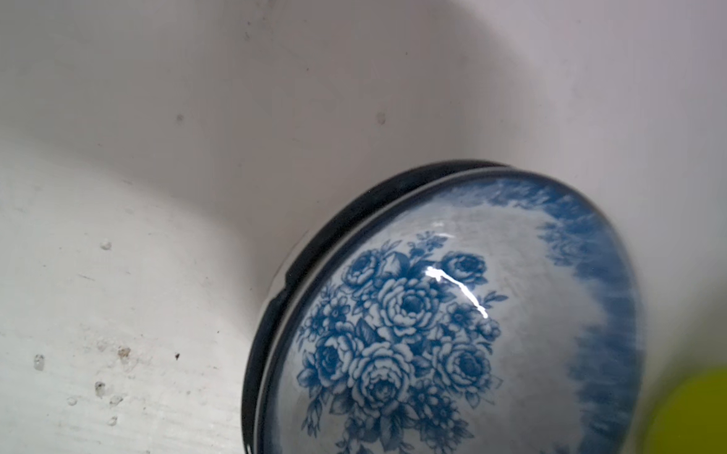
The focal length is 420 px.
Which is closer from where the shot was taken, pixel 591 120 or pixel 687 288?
pixel 591 120

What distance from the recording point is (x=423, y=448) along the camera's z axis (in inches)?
5.74

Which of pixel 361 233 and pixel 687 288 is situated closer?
pixel 361 233

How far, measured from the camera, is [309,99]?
5.86 inches

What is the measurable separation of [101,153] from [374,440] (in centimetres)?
12.7

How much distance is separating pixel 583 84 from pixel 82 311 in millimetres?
217

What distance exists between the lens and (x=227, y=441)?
0.16 metres

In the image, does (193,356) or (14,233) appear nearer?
(14,233)

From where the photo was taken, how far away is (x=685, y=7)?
221 millimetres

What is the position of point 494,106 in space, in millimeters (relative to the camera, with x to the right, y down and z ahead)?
(50, -44, 185)

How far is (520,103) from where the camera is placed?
190 millimetres

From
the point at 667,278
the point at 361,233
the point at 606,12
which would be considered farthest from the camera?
the point at 667,278

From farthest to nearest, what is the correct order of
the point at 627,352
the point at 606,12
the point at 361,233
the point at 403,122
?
the point at 606,12
the point at 403,122
the point at 627,352
the point at 361,233

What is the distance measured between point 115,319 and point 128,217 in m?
0.03

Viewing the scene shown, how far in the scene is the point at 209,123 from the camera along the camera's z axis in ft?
0.44

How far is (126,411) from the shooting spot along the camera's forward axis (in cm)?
13.6

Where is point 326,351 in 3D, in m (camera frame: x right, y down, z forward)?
(-0.013, 0.038, 0.133)

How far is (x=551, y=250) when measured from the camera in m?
0.13

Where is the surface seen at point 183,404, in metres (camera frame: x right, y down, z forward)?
(-0.070, 0.065, 0.146)

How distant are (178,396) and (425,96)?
0.14 m

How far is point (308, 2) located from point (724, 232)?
0.26 metres

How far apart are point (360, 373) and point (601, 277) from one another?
7.5 cm

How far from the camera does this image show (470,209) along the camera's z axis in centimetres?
12.5
